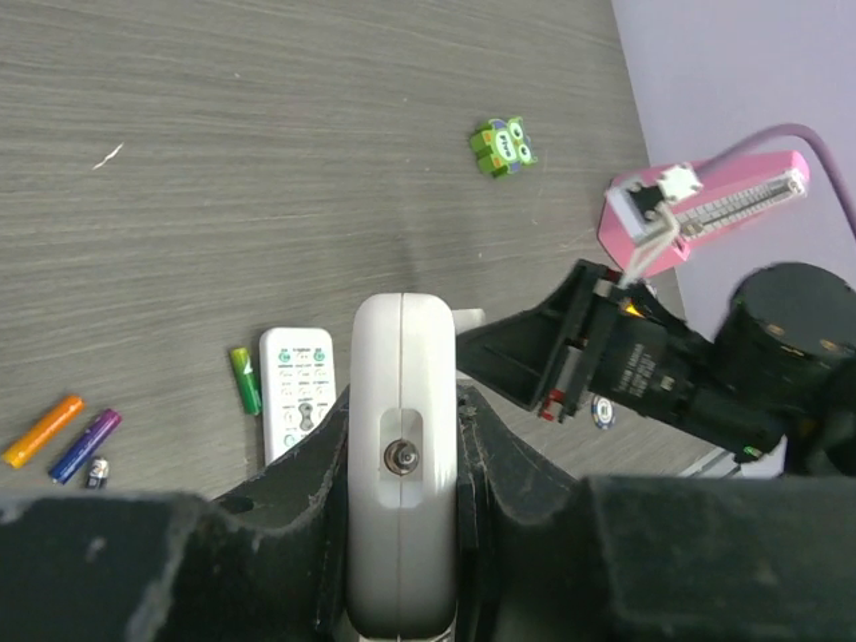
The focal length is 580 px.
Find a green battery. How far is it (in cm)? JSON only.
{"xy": [240, 355], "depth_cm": 36.7}
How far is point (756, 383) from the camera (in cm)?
28.8
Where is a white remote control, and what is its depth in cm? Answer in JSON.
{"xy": [298, 373], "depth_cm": 37.7}
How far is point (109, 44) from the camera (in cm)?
35.4
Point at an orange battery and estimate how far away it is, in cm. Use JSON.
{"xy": [23, 448], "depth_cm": 28.6}
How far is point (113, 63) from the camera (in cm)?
35.3
